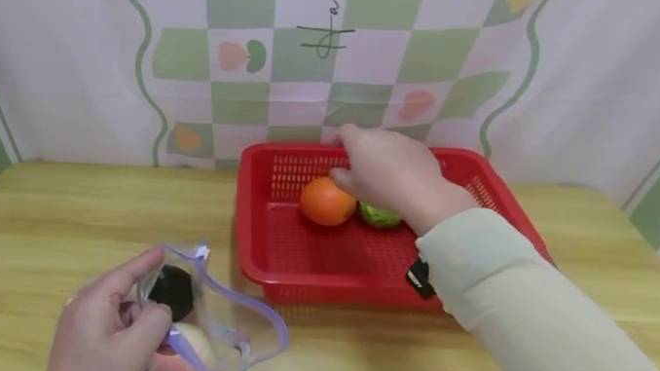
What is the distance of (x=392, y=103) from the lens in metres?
0.70

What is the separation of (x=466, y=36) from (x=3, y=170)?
2.437 feet

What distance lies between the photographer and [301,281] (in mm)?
564

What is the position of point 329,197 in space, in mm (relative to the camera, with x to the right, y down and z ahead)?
(-2, 18, 666)

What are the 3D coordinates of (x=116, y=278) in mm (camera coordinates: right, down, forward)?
(-159, 79, 330)

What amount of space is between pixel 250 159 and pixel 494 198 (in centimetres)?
32.3

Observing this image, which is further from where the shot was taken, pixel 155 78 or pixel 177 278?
pixel 155 78

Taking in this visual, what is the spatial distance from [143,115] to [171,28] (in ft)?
0.59

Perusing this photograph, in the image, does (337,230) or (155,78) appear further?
(337,230)

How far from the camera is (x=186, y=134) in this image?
2.366 feet

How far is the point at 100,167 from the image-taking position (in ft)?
2.49

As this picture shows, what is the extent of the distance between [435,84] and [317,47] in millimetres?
178

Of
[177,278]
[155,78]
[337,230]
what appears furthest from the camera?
[337,230]

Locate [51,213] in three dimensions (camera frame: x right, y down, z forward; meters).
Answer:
(-0.422, 0.050, 0.645)

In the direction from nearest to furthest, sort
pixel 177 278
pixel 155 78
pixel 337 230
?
1. pixel 177 278
2. pixel 155 78
3. pixel 337 230

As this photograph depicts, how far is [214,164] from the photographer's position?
0.78m

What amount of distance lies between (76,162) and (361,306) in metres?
0.54

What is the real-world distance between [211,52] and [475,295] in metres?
0.45

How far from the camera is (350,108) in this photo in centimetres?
70.7

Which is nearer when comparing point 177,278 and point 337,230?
point 177,278

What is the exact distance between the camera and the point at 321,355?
1.827 ft

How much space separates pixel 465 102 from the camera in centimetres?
73.0

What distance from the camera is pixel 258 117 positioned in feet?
2.29
